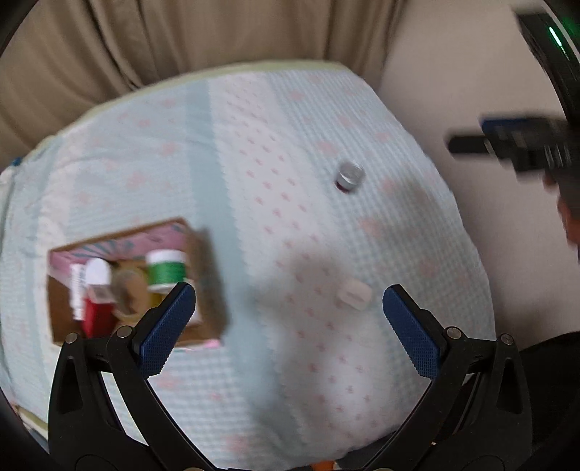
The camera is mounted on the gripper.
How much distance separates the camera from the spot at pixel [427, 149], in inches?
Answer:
It's about 24.5in away.
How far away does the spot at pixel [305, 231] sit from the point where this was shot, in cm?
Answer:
37.3cm from the camera.
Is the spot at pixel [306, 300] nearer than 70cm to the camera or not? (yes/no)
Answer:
Yes
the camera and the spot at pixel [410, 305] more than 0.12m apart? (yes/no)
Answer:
No
